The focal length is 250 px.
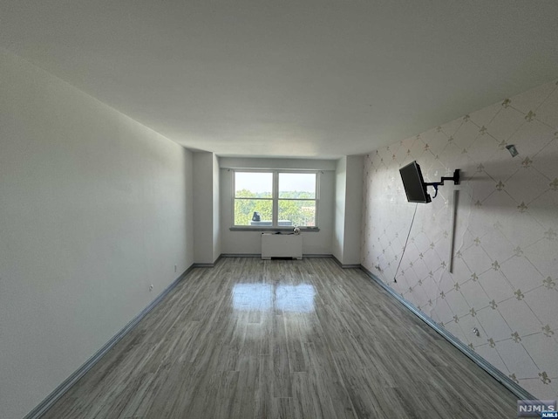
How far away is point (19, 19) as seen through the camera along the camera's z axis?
1.16 meters

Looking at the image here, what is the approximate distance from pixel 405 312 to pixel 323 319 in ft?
3.86

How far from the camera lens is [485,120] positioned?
2.28 meters

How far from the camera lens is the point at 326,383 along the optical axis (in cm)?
204

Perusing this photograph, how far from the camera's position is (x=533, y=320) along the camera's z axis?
1848 millimetres

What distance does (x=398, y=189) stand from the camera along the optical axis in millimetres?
3828

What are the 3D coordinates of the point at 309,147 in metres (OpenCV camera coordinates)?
(0.54, -1.06, 4.27)

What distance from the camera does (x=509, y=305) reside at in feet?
6.63

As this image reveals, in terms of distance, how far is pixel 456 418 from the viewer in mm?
1732

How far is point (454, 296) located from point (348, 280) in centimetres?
208

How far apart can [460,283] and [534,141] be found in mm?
1432

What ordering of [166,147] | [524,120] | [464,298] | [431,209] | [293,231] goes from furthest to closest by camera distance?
[293,231] > [166,147] > [431,209] > [464,298] > [524,120]

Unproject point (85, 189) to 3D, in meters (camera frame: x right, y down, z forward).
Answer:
(-1.64, -0.17, 2.10)

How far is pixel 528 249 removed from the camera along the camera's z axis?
190 centimetres

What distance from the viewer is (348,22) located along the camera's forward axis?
3.78ft

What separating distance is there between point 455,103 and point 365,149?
232 centimetres

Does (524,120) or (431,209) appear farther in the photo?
(431,209)

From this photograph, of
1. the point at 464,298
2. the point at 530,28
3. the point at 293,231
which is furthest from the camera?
the point at 293,231

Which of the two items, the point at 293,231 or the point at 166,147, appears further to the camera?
the point at 293,231

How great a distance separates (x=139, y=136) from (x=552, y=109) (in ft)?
12.5

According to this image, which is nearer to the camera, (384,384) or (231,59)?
(231,59)

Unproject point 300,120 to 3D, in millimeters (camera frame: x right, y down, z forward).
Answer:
(231, -958, 2672)

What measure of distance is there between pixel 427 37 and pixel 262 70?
0.93 m
